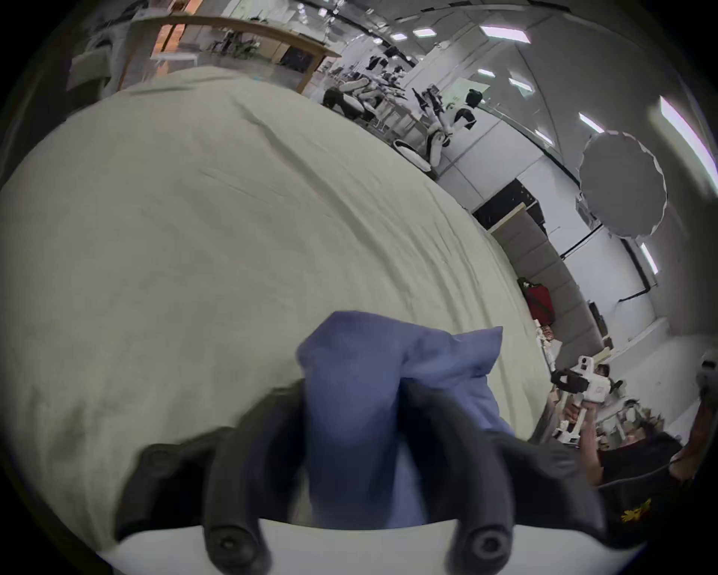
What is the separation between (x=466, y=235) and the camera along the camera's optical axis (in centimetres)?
71.1

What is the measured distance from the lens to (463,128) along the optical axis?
2.780m

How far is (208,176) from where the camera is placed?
0.555 ft

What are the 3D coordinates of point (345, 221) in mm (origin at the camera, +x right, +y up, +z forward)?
(-18, 87, 269)

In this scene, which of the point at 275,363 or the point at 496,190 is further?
the point at 496,190

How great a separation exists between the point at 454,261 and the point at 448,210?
1.385 ft

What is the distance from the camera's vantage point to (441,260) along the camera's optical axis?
39.9 centimetres

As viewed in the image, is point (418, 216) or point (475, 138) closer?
point (418, 216)

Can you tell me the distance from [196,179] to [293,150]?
7.67 inches

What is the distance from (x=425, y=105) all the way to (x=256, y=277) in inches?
113.22

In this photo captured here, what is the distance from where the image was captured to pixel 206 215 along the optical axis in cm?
15.0

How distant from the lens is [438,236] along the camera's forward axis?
476mm

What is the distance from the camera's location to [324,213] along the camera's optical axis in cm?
25.0

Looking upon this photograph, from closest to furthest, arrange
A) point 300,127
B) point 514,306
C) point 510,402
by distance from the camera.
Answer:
point 510,402, point 300,127, point 514,306

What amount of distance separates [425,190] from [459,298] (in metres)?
0.513

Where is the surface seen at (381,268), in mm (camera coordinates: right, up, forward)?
(27, 24, 258)

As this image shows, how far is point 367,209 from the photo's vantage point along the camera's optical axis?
0.323 metres

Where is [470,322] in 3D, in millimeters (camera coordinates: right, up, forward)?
(194, -61, 336)

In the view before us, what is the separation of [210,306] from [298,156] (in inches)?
11.23

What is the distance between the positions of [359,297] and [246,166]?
0.697ft

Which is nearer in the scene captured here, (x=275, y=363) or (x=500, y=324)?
(x=275, y=363)

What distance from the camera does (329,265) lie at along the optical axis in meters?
0.209

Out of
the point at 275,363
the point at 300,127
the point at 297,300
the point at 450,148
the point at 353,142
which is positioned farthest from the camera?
the point at 450,148
